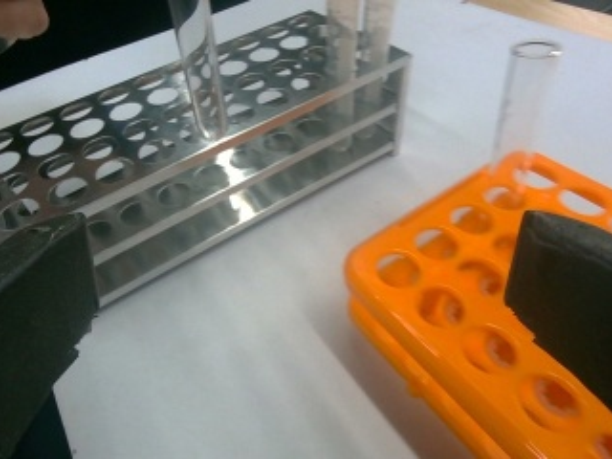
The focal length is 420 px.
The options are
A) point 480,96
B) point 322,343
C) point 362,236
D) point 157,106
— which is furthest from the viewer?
point 480,96

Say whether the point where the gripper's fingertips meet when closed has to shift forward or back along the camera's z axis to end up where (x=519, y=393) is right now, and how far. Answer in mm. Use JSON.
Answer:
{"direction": "forward", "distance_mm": 29}

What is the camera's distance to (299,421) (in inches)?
7.22

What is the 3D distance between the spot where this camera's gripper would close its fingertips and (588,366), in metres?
0.064

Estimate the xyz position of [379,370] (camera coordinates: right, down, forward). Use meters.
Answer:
(0.034, 0.066, 0.197)

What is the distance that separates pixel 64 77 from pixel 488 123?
0.404 metres

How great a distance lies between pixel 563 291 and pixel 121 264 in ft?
0.692

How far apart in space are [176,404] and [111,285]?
0.248ft

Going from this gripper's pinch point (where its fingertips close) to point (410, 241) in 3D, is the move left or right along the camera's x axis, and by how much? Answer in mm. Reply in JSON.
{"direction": "right", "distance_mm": 46}

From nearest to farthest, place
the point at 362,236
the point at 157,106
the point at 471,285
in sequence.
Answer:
1. the point at 471,285
2. the point at 157,106
3. the point at 362,236

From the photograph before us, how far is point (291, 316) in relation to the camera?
218 mm

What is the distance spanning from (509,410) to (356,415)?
0.222 feet

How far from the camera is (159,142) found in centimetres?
20.9

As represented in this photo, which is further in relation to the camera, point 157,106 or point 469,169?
point 469,169

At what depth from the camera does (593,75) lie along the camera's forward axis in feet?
1.153

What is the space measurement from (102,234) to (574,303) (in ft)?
0.671

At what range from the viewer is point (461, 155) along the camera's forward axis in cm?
29.6

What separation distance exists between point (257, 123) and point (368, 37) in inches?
3.34

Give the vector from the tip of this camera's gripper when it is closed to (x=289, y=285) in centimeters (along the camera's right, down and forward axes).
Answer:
(-0.9, 2.5, 11.9)

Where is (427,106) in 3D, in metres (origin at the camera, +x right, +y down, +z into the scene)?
(0.096, -0.098, 0.338)

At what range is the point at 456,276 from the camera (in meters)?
0.174

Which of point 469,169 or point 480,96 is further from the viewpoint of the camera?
point 480,96

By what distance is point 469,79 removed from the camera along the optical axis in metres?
0.361

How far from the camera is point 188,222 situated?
240 mm

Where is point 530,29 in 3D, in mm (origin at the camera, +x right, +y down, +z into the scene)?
(214, -191, 414)

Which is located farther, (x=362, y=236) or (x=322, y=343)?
(x=362, y=236)

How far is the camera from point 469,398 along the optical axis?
0.144 meters
